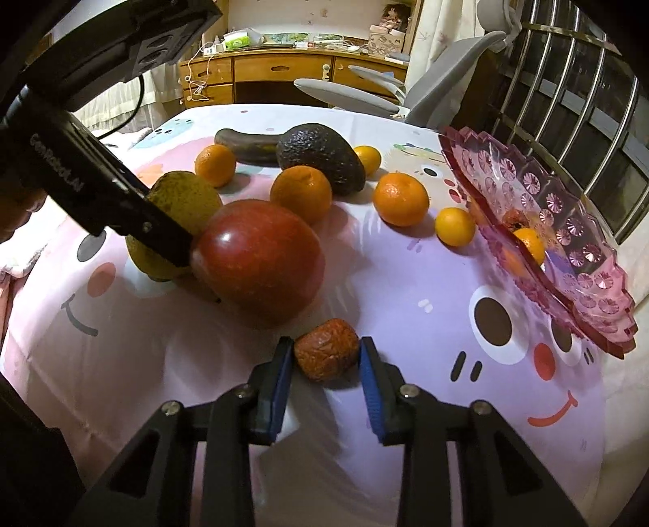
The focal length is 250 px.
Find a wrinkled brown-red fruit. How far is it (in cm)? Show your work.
Pixel: (326, 354)
Edges: (300, 368), (357, 334)
Size in the image = √((357 - 300)² + (368 - 334)²) = 66 px
Real size ≈ 3.0 cm
Depth = focal length × real size / size in the image = 250 × 3.0 / 66 = 11.4 cm
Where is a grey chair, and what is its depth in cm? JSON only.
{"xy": [438, 81], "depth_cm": 38.2}
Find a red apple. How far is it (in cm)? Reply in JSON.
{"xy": [259, 259], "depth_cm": 9.3}
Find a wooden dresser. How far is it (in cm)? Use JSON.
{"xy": [284, 75], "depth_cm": 86.6}
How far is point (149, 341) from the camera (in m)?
0.123
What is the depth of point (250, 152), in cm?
21.9
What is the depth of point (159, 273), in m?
0.126
